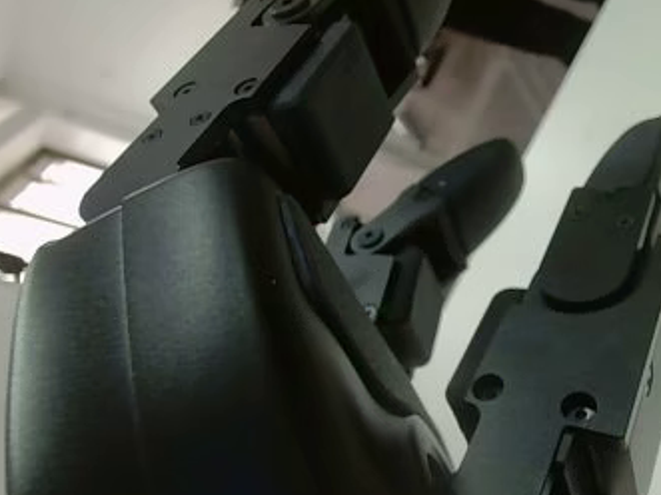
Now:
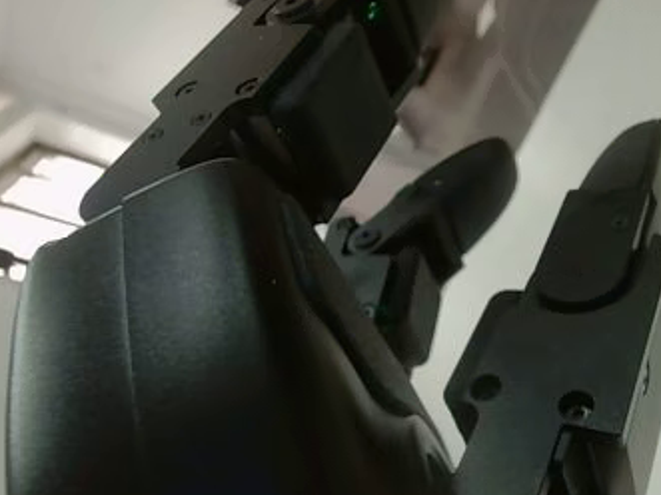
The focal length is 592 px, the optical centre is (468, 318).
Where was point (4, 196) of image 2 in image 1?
[14, 202]
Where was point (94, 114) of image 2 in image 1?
[101, 119]
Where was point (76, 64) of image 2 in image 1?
[83, 71]
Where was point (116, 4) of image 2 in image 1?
[123, 11]
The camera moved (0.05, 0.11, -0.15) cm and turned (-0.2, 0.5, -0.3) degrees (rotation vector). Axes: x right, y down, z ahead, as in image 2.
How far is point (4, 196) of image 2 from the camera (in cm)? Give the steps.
In image 1: (14, 202)
Lens distortion: small
Corrected for the turn = (14, 202) rotated by (0.2, -0.5, 0.3) degrees = (6, 197)
Parallax in x = 6 - 4 = 2 px, too small to triangulate
Estimated depth: about 338.9 cm
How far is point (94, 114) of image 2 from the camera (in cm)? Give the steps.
In image 1: (101, 119)
Lens distortion: small
Corrected for the turn = (101, 119) rotated by (0.2, -0.5, 0.3) degrees = (94, 114)
Parallax in x = 94 - 94 = 0 px, too small to triangulate
Estimated depth: about 367.2 cm
